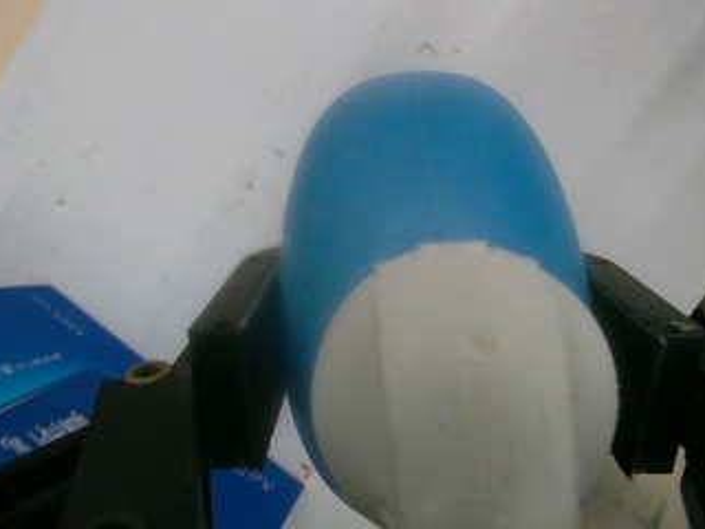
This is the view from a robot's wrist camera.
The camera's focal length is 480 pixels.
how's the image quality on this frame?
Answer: It's soft and a bit hazy, with fine detail and small print blurred.
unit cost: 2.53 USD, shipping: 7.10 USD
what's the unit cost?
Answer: 2.53 USD
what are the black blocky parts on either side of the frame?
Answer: Gripper jaws
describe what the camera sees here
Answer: Black gripper jaws hold a rounded blue and white plastic object above a white surface, with blue printed cards or packaging at lower left.
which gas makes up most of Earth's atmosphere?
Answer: Nitrogen
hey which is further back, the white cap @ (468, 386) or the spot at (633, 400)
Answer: Of the white cap @ (468, 386) and the spot at (633, 400), the more remote from the camera is the spot at (633, 400).
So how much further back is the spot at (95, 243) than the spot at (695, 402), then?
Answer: The distance from the camera to the spot at (95, 243) exceeds that to the spot at (695, 402) by 29.4 cm.
